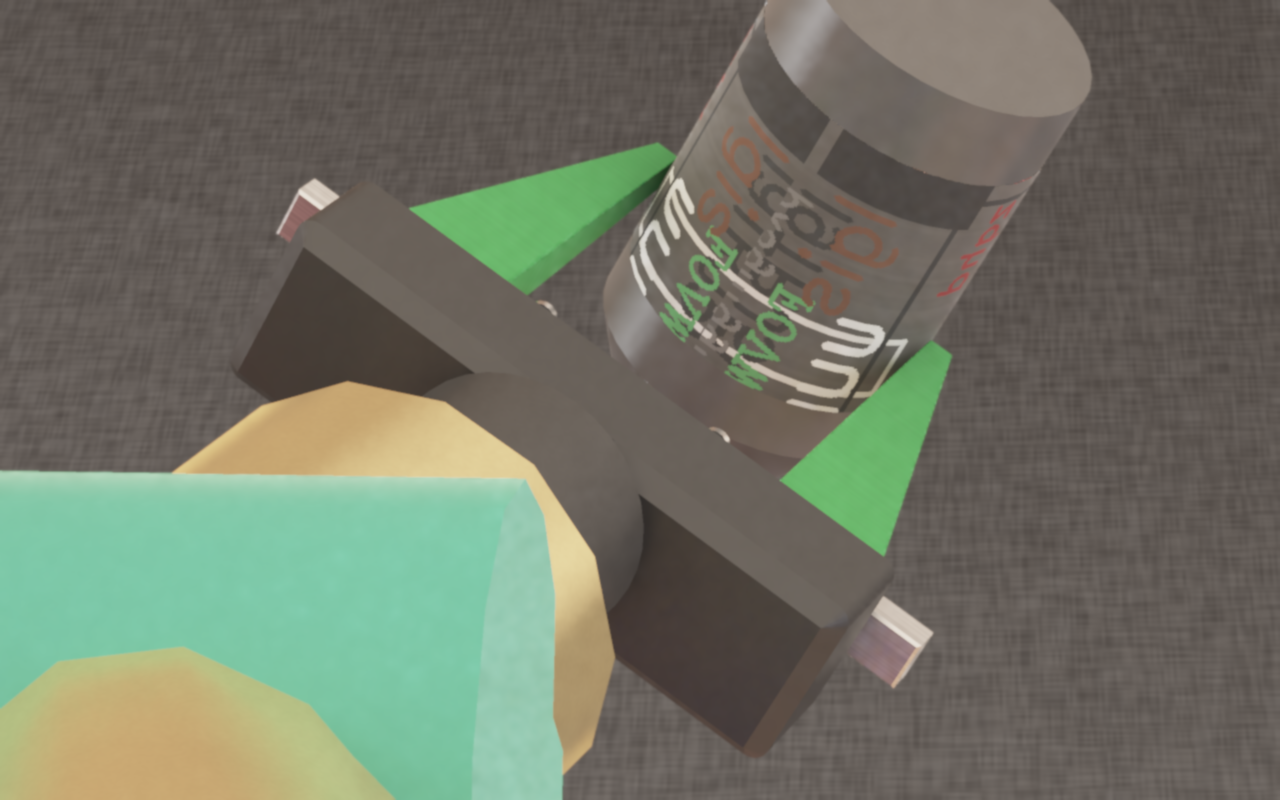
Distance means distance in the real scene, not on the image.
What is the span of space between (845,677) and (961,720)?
0.077 meters

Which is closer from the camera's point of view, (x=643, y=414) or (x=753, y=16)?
(x=643, y=414)

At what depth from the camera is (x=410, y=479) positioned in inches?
24.18

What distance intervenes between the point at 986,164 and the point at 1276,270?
7.281 feet

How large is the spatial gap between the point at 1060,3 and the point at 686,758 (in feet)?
2.783

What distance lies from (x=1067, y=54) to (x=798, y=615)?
130 millimetres

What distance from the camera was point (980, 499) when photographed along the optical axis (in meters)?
2.769

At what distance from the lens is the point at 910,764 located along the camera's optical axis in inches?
101.27

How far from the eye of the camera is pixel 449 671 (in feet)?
1.884

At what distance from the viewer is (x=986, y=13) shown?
2.543ft

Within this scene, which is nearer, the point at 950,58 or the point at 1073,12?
the point at 950,58

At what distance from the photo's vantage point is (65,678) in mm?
574

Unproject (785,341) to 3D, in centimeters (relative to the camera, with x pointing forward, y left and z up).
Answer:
(77.7, -2.4, 1.0)

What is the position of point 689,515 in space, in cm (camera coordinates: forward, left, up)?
(70.1, -0.7, -1.8)

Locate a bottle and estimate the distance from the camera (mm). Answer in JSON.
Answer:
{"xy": [836, 206], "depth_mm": 762}

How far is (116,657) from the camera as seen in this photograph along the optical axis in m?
0.579

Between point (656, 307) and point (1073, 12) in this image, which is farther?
point (1073, 12)

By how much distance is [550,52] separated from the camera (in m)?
3.217
